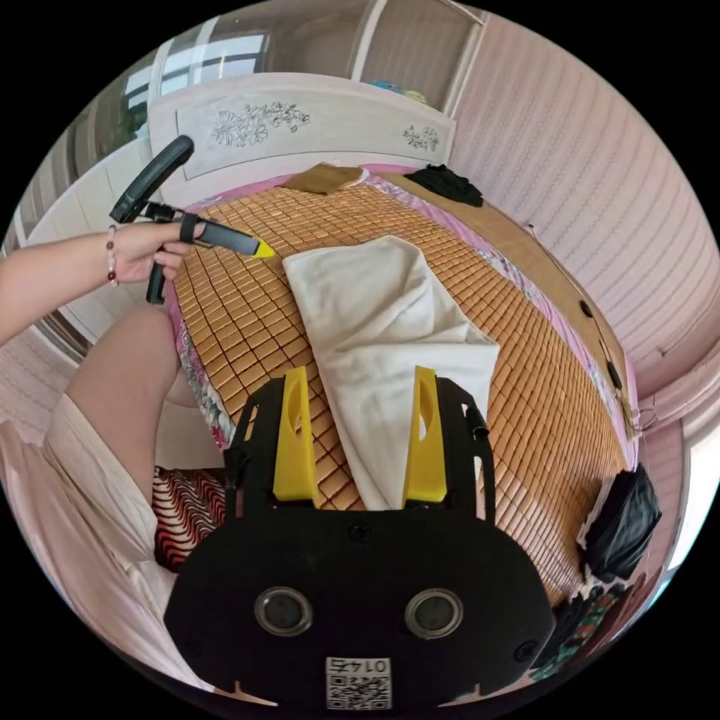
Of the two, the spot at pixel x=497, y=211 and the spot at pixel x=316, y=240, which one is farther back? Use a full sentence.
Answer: Of the two, the spot at pixel x=497, y=211 and the spot at pixel x=316, y=240, the farther is the spot at pixel x=497, y=211.
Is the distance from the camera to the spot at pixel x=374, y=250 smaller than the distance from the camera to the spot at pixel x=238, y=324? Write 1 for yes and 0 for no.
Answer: 0
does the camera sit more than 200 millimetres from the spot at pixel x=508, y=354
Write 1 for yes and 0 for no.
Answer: 1
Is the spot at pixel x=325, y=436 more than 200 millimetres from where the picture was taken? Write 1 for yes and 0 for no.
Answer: 1
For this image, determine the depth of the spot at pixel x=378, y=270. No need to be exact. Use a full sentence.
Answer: The estimated depth of the spot at pixel x=378, y=270 from the camera is 393 millimetres.
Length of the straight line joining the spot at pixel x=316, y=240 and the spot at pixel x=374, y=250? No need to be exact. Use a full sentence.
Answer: From the spot at pixel x=316, y=240 to the spot at pixel x=374, y=250 it is 146 millimetres.
